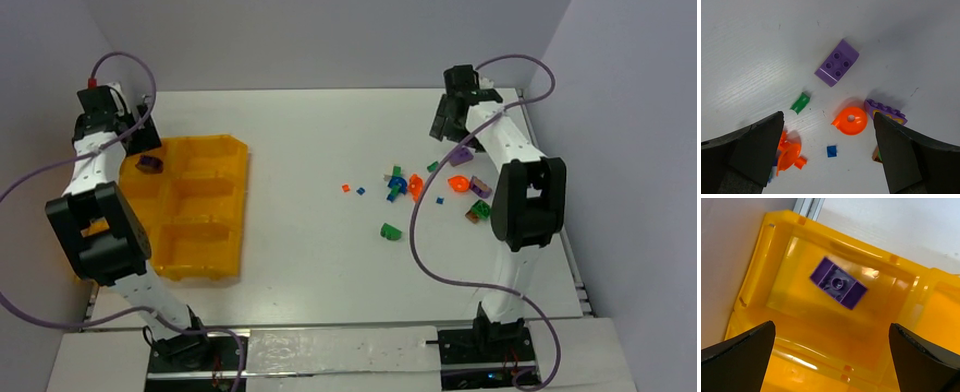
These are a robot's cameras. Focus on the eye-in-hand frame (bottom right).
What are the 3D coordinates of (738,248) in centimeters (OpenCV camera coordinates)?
(-9.1, -4.6, 21.0)

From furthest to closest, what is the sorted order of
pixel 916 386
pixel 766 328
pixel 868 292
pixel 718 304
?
pixel 868 292
pixel 718 304
pixel 766 328
pixel 916 386

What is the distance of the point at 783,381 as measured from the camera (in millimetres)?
280

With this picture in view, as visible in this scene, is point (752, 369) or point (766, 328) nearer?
point (752, 369)

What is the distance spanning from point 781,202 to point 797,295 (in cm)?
11.6

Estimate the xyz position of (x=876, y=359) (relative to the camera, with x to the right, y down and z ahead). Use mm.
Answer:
(46, 65, 202)

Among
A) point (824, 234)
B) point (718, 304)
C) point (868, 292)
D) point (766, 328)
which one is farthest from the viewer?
point (868, 292)

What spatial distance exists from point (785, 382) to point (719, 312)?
0.13 metres

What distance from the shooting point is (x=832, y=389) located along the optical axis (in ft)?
0.91

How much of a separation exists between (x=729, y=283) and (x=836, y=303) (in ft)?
0.41

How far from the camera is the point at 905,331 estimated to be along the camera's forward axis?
0.392 feet

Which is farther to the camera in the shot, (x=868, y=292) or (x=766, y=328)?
(x=868, y=292)

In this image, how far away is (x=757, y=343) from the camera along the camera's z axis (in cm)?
12.1

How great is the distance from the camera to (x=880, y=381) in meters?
0.19

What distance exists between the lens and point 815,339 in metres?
0.22

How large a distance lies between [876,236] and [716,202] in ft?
0.57

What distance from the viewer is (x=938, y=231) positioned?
0.826 ft

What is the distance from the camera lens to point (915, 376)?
0.320ft

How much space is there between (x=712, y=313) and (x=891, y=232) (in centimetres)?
22.2

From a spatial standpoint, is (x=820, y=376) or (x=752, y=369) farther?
(x=820, y=376)

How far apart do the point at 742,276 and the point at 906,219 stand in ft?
0.68

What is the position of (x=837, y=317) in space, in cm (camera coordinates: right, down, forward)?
(0.9, 2.9, 26.8)

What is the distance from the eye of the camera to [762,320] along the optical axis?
22.2cm
